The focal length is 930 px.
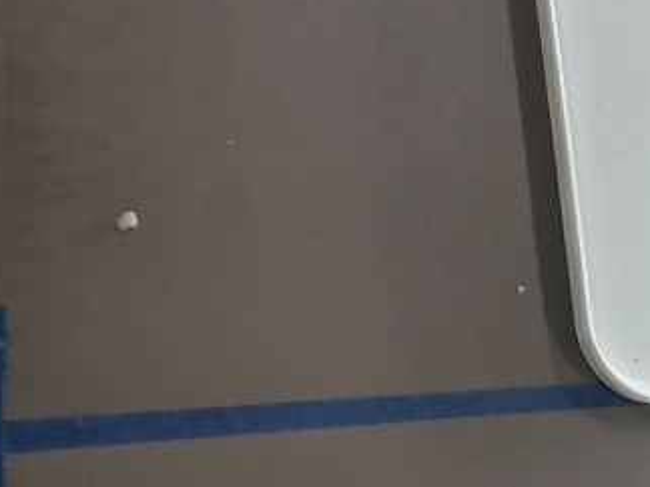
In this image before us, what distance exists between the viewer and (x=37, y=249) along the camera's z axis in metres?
0.30

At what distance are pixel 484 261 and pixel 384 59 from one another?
85 millimetres

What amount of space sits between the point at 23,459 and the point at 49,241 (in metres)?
0.07

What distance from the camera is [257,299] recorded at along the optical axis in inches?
12.43

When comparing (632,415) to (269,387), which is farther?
(632,415)

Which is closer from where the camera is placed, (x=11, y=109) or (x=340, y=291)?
(x=11, y=109)

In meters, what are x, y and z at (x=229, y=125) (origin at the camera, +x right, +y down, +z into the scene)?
(-0.032, -0.041, 0.326)

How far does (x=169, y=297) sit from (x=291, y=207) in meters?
0.05

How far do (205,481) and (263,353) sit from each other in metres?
0.04

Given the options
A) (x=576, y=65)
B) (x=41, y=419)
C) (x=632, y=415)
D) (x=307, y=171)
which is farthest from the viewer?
(x=576, y=65)

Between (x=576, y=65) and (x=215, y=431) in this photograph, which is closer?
(x=215, y=431)

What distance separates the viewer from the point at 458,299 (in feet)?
1.12

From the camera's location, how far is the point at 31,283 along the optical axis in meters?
0.29

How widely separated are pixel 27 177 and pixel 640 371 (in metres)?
0.23

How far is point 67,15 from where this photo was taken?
1.035 ft

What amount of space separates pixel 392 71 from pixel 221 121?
0.229 feet

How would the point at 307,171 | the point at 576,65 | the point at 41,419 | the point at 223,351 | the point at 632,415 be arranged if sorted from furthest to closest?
1. the point at 576,65
2. the point at 632,415
3. the point at 307,171
4. the point at 223,351
5. the point at 41,419

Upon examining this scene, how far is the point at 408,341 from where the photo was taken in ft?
1.08

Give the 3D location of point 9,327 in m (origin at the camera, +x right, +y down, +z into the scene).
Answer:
(-0.095, 0.026, 0.289)

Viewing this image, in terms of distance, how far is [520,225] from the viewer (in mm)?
356

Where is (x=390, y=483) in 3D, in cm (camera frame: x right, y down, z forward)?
(2.2, 8.3, 31.7)

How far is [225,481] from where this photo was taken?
0.30m

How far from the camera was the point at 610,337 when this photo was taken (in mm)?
357
